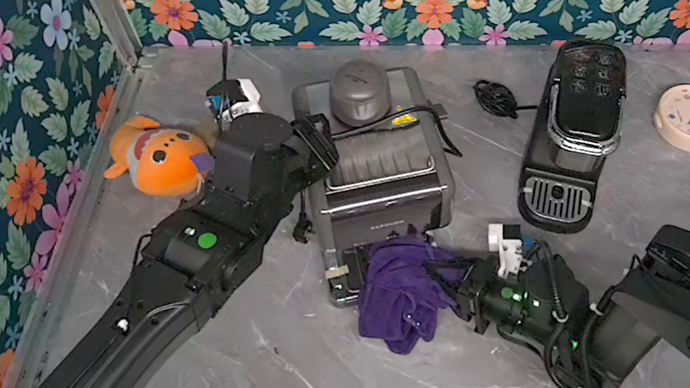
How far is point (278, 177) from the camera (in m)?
0.583
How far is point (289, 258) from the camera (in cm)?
95.6
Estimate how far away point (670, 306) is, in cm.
53.4
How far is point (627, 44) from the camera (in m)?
1.258
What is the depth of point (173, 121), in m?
1.120
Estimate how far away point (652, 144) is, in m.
1.086
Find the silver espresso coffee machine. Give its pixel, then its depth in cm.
(392, 178), 70.1 cm
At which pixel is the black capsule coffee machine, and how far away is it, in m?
(578, 133), 0.822 m
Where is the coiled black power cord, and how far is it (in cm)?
(494, 97), 108.8 cm
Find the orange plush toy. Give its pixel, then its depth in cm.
(157, 160), 95.4 cm
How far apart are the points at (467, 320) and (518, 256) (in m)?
0.112
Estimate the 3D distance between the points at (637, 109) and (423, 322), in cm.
57.4
